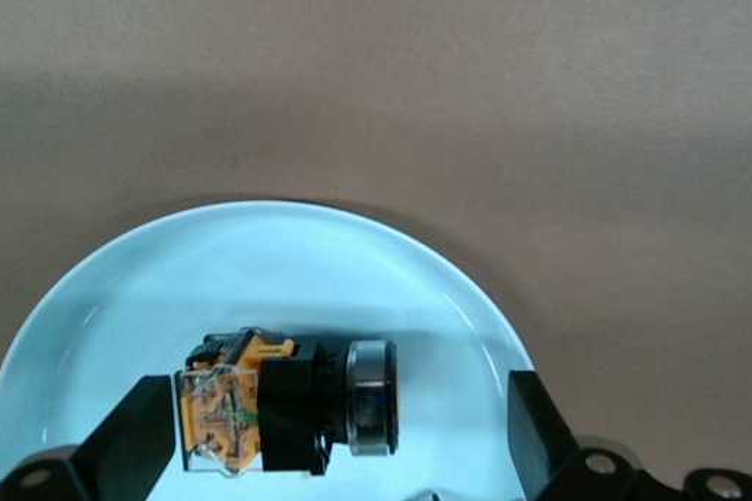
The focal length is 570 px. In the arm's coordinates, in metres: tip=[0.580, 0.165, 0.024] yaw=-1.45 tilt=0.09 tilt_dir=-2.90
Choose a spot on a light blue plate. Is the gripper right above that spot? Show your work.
Light blue plate: at (126, 297)
Where the gripper would land: (346, 362)
Error right in the image ≈ -0.077 m
Error up in the image ≈ 0.013 m
Image right, in the arm's axes = (cos(yaw), sin(yaw)) = (cos(-1.45), sin(-1.45)) = (0.121, -0.993)
Image up, in the arm's axes = (-sin(yaw), cos(yaw)) = (0.993, 0.121)
Move = error right · image right + error up · image up = -0.077 · (0.121, -0.993) + 0.013 · (0.993, 0.121) = (0.004, 0.078) m
Goal = tip + move = (0.580, 0.165) + (0.004, 0.078) = (0.584, 0.243) m
Length of the move = √(0.004² + 0.078²) = 0.078 m
Lined up (within 0.02 m)? 0.078 ≥ 0.02, so no
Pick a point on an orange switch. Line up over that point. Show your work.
Orange switch: at (289, 406)
Where the gripper would land: (346, 362)
Error right in the image ≈ -0.017 m
Error up in the image ≈ -0.009 m
Image right, in the arm's axes = (cos(yaw), sin(yaw)) = (cos(-1.45), sin(-1.45)) = (0.121, -0.993)
Image up, in the arm's axes = (-sin(yaw), cos(yaw)) = (0.993, 0.121)
Move = error right · image right + error up · image up = -0.017 · (0.121, -0.993) + (-0.009) · (0.993, 0.121) = (-0.011, 0.016) m
Goal = tip + move = (0.580, 0.165) + (-0.011, 0.016) = (0.569, 0.181) m
Length of the move = √((-0.011)² + 0.016²) = 0.019 m
Already lined up (within 0.02 m)? 0.019 < 0.02, so yes
